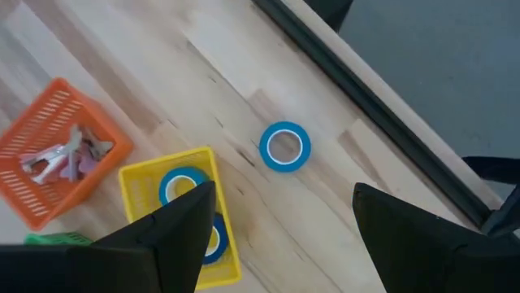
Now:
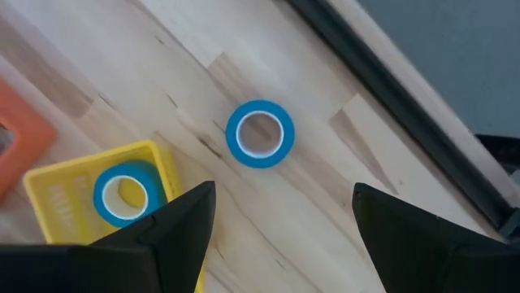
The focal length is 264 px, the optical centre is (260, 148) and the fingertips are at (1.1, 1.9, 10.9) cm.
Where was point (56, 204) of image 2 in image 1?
[135, 194]
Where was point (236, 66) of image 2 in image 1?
[268, 98]
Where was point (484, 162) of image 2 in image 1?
[467, 176]
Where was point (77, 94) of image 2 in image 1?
[152, 117]
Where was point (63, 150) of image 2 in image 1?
[137, 157]
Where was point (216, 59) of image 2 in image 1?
[254, 93]
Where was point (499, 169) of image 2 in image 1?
[480, 182]
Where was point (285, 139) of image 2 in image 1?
[303, 151]
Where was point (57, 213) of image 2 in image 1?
[135, 201]
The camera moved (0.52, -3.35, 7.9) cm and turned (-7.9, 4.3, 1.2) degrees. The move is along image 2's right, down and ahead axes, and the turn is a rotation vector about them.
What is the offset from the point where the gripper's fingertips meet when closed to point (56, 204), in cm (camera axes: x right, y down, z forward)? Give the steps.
Match in image 1: (135, 194)
Lens distortion: small
Without the rotation = (135, 194) rotated by (7.9, -4.3, -1.2) degrees = (113, 161)
Parallax in x = 113 - 56 = 57 px
Pixels from centre = 113 - 260 = -147 px
Depth = (focal length * move right - pixels from centre * move ahead) / parallax = (264 * 0.52 - (-147) * 7.9) / 57 = (137.28 - (-1161.3)) / 57 = 1298.58 / 57 = 22.8 cm
Right of the camera: about -17.8 cm
Down from the camera: about 4.9 cm
From the fingertips = (right, down, depth) - fingertips = (-17.8, 4.9, 22.8) - (1.1, 1.9, 10.9) = (-18.9, 3.0, 11.9) cm
Between the fingers? no
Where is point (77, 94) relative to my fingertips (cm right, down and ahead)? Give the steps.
Match in image 1: (152, 117)
Lens distortion: small
Without the rotation = (152, 117) rotated by (7.9, -4.3, -1.2) degrees = (124, 80)
Parallax in x = 124 - 77 = 47 px
Pixels from centre = 124 - 260 = -136 px
Depth = (focal length * move right - pixels from centre * move ahead) / parallax = (264 * 0.52 - (-136) * 7.9) / 47 = (137.28 - (-1074.4)) / 47 = 1211.68 / 47 = 25.8 cm
Right of the camera: about -18.1 cm
Down from the camera: about -5.3 cm
From the fingertips = (right, down, depth) - fingertips = (-18.1, -5.3, 25.8) - (1.1, 1.9, 10.9) = (-19.2, -7.2, 14.9) cm
Between the fingers? no
